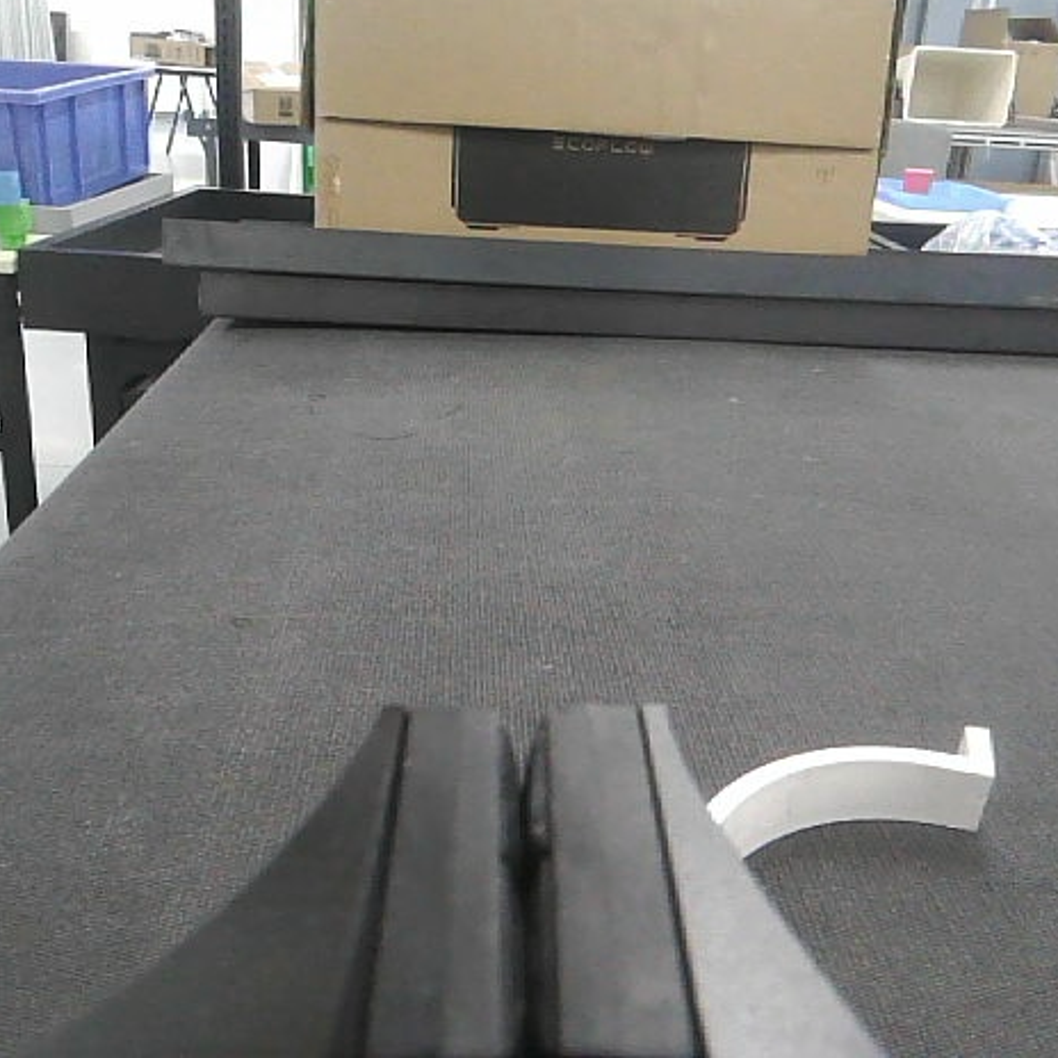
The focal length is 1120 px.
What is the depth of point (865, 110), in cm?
90.7
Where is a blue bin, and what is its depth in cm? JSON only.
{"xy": [53, 121], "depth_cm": 137.8}
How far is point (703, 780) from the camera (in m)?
0.38
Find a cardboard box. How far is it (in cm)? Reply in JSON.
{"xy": [687, 121], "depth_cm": 90.1}
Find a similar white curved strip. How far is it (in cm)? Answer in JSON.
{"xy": [792, 794], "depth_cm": 34.6}
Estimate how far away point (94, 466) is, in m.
0.63
